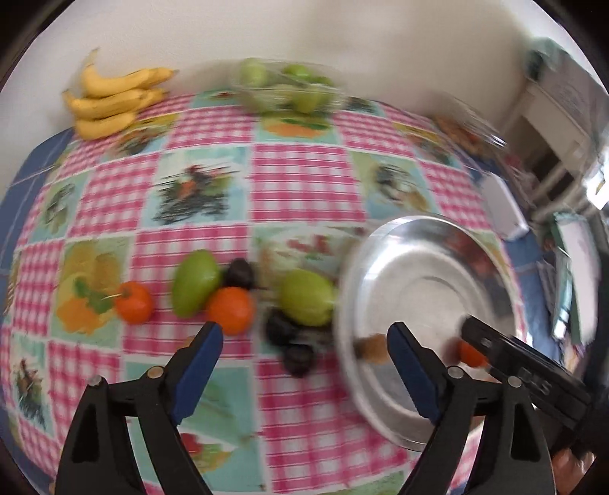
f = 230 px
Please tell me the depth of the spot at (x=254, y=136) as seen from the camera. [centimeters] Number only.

27.9

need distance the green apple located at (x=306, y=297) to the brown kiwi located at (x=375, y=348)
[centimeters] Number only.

7.1

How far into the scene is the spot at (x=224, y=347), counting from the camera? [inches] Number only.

6.8

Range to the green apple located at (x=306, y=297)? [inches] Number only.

6.4

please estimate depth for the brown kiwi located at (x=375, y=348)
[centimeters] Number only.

17.1

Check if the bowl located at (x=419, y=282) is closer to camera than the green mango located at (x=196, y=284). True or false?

false

